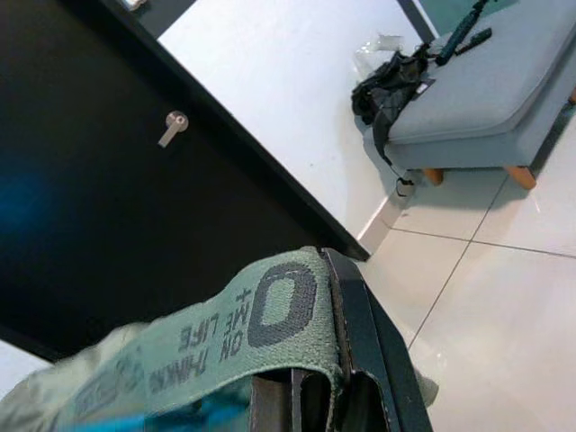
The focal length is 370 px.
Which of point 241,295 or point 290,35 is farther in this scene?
point 290,35

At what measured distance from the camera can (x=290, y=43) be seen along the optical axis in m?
1.15

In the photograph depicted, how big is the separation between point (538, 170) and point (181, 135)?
108.4 cm

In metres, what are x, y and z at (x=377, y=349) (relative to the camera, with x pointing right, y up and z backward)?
(0.018, -0.029, -0.074)

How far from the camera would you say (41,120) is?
0.94m

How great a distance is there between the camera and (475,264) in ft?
3.35

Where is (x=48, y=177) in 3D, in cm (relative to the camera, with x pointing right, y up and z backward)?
(-63.7, 8.1, -95.4)

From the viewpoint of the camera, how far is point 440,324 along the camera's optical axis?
0.97 metres

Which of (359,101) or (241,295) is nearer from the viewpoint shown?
(241,295)

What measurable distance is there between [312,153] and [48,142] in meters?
0.76

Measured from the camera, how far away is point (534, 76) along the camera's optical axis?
874 millimetres

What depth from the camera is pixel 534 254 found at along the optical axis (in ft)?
3.05

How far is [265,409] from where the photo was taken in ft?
0.23

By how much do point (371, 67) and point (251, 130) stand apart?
18.91 inches

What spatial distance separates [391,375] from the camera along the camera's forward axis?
7.0cm

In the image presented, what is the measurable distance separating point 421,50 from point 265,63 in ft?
1.94

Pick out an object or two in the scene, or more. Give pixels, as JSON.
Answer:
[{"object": "band", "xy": [262, 319]}]
